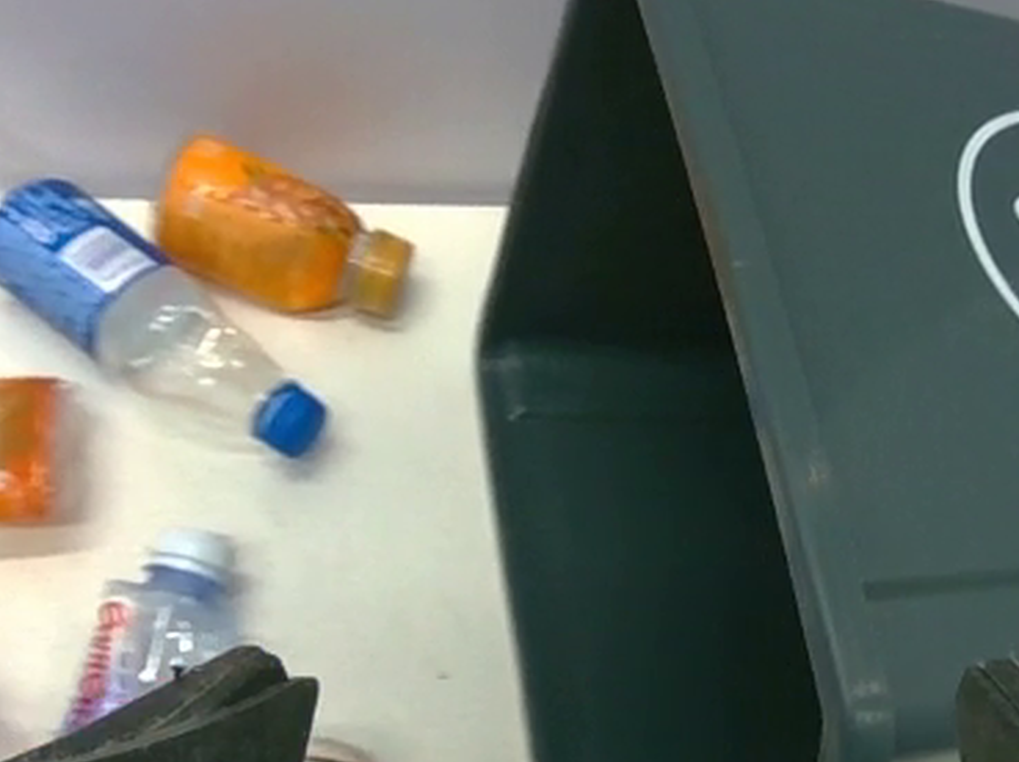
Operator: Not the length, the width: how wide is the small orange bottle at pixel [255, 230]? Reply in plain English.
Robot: Looks like 6.0 centimetres.
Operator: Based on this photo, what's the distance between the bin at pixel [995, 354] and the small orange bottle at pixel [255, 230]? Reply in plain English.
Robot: Straight line: 37.1 centimetres.
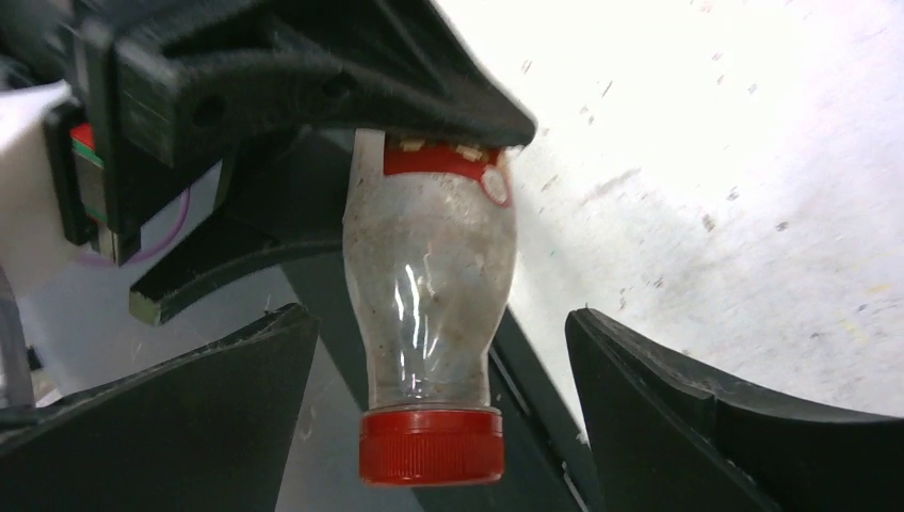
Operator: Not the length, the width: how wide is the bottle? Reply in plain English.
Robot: Looks like 4.6 centimetres.
